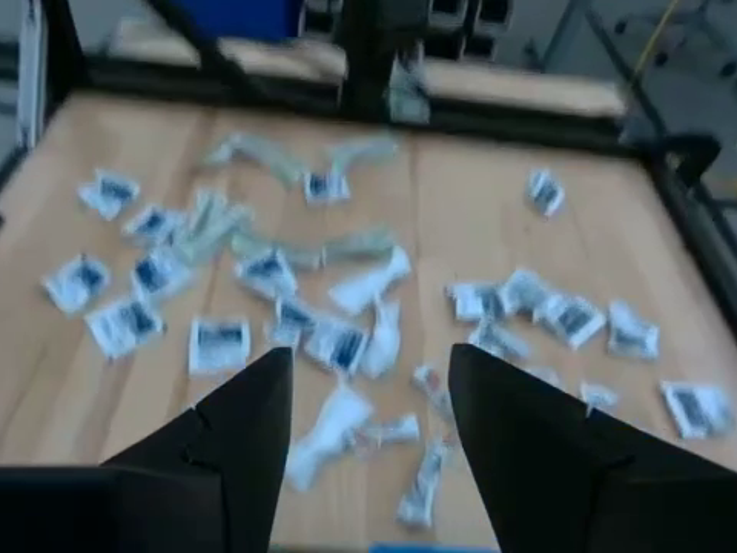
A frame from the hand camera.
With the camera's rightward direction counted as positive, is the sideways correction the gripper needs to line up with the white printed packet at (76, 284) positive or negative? negative
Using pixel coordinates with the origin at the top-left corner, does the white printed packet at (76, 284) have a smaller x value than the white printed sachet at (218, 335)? yes
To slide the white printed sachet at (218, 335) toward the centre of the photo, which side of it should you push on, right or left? left
